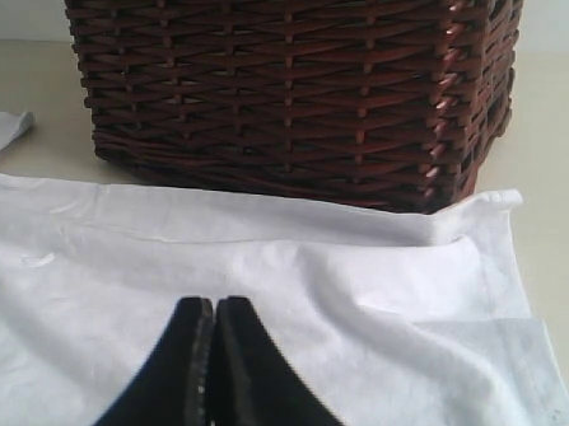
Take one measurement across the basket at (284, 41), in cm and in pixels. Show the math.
True size ~ 28.3 cm
Edges: (75, 50), (512, 50)
Size in the image = 512 - 75 = 437 px
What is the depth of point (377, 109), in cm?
34.3
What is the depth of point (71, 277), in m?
0.37
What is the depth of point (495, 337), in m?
0.30
